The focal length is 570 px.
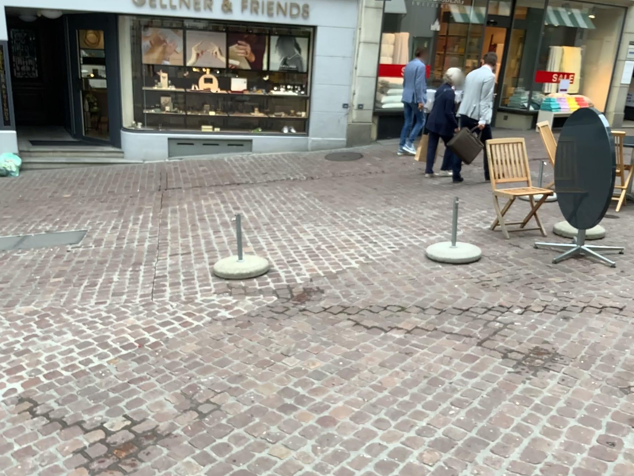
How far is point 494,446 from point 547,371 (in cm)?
79

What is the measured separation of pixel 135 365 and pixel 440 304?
6.74 ft

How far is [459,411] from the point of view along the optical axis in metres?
2.69

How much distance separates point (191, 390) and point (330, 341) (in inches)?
35.7

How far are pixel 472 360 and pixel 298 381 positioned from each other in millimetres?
971

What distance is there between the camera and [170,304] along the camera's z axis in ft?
13.4

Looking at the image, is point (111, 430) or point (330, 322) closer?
point (111, 430)

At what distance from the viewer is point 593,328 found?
3.58 m

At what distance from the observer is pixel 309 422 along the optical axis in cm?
261

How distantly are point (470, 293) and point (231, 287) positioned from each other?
1776 mm

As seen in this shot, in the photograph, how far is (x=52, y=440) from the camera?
8.28 ft

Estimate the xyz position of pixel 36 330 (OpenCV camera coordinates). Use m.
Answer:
(-1.82, 0.60, 3.69)

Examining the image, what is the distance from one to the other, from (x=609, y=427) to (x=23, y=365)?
3023 millimetres

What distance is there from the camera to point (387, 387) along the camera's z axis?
9.56 feet

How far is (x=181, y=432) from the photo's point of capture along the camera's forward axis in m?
2.56

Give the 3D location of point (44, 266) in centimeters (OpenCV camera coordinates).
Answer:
(-237, 25, 494)

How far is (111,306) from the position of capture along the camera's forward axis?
13.3 feet

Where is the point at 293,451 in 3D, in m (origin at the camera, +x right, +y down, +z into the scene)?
(-0.10, 0.89, 2.39)

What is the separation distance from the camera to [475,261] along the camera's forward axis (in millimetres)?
4864
